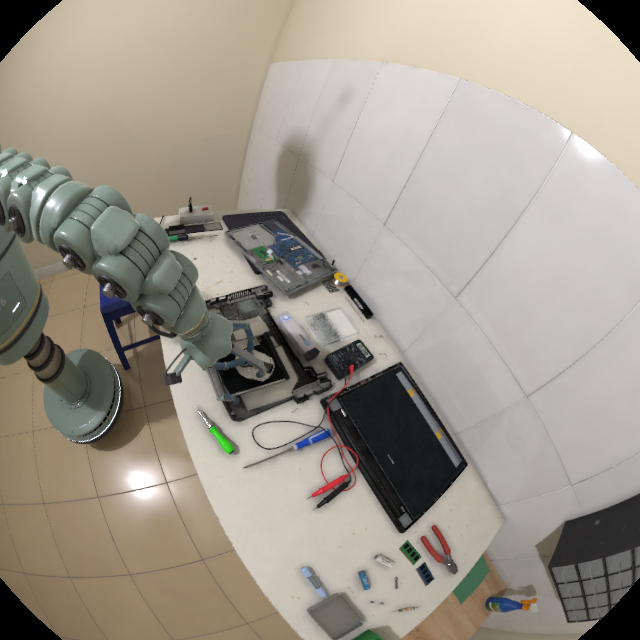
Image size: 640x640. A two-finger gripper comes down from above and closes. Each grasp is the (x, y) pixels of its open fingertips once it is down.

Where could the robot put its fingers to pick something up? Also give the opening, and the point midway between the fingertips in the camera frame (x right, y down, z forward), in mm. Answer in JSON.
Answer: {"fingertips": [[304, 590], [327, 580]], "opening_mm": 50, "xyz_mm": [-8, 501, 273]}

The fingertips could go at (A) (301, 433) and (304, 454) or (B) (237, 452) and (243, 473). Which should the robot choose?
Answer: A

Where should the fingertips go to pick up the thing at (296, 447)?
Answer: [[298, 433], [310, 453]]

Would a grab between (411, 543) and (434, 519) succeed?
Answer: No

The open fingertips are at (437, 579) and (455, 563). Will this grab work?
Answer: No

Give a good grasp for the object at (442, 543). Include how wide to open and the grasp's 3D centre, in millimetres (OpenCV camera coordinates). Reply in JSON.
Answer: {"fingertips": [[429, 565], [450, 540]], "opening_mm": 86, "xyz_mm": [287, 555, 351]}

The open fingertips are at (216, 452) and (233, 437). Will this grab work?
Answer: Yes

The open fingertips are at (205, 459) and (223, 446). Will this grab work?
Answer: No

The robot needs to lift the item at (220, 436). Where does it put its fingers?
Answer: [[200, 437], [232, 431]]

